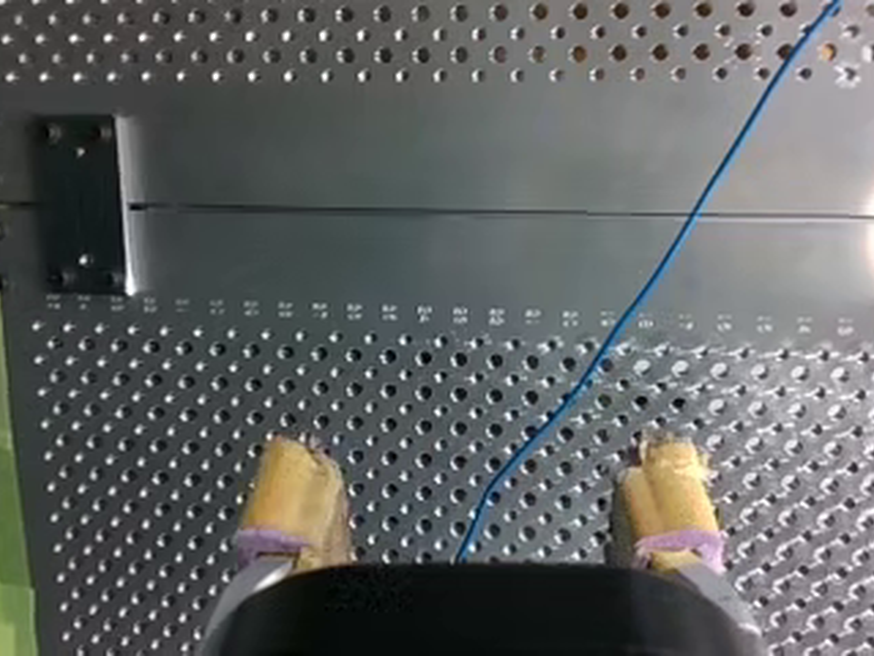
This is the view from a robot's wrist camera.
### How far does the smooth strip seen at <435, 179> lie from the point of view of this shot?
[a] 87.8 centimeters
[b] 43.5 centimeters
[b]

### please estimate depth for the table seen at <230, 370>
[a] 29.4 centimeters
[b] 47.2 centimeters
[b]

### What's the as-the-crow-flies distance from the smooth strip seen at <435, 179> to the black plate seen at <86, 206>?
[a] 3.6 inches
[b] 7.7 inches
[b]

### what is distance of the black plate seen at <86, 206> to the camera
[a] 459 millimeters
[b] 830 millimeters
[a]

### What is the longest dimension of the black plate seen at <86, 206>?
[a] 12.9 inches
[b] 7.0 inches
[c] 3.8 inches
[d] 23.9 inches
[c]

